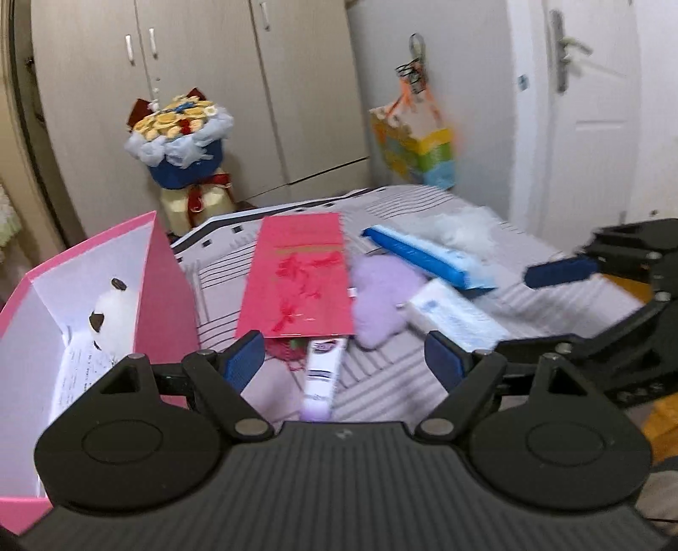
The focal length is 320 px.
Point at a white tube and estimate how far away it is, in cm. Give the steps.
Position in the image: (321, 373)
Edges: (304, 376), (337, 381)
Size in the image = √((337 - 304)² + (381 - 376)²) = 33 px
True size ≈ 2.3 cm
Depth = focal length · true size / size in the image = 320 · 2.3 / 33 = 22.3 cm
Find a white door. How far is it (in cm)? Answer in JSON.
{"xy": [593, 126], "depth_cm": 67.2}
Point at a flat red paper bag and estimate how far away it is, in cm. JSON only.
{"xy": [301, 274], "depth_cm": 27.5}
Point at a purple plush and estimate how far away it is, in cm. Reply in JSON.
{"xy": [380, 297], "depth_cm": 26.4}
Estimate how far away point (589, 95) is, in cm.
61.5
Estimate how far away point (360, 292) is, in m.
0.269
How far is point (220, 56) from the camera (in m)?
0.764
